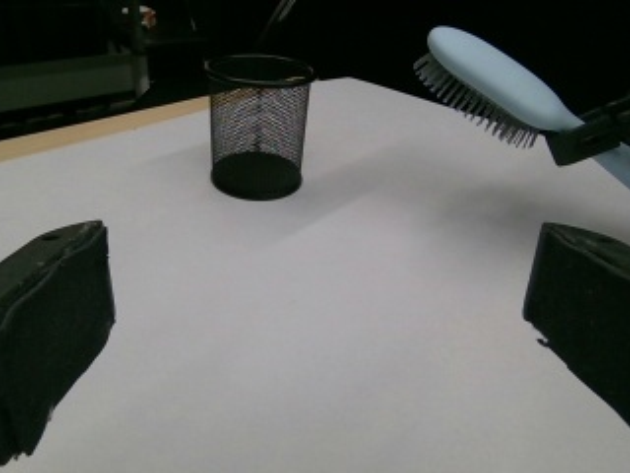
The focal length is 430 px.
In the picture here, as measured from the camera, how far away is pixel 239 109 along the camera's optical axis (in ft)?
1.045

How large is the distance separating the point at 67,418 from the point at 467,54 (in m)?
0.336

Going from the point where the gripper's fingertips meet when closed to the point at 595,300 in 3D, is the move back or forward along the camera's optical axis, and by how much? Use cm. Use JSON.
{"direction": "back", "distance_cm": 3.4}

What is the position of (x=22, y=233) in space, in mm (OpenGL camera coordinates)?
(-208, 2, -291)

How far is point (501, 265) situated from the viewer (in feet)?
1.066

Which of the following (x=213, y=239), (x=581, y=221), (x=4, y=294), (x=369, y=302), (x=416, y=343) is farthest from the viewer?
(x=581, y=221)

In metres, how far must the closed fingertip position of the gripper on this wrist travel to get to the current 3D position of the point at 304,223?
0.229

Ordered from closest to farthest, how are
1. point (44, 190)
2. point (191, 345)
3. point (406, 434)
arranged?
point (406, 434) → point (191, 345) → point (44, 190)

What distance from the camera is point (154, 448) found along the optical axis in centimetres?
18.2

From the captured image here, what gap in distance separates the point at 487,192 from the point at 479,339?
0.203 m

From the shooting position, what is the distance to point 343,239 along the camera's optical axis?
329 millimetres

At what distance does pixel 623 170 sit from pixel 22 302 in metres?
0.369

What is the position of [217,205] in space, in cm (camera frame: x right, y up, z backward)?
(-8.1, 2.5, -34.8)

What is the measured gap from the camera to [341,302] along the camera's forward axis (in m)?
0.272

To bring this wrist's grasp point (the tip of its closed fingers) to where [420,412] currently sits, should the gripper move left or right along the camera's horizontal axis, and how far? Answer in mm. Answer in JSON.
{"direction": "right", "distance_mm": 48}

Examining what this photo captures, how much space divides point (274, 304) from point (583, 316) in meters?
0.199

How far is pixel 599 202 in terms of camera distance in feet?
1.408

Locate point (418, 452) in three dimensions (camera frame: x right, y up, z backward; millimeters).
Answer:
(47, -98, -196)

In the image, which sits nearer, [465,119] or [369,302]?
[369,302]

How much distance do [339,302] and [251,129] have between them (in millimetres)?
151

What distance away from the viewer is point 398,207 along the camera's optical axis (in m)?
0.378

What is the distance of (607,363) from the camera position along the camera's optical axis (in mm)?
76

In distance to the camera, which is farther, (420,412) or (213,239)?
(213,239)

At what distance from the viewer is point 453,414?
215 mm

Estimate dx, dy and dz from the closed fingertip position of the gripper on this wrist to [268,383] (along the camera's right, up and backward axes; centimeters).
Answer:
(-2.7, -7.3, -10.5)

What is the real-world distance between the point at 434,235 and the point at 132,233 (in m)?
0.232

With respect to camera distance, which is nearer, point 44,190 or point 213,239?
point 213,239
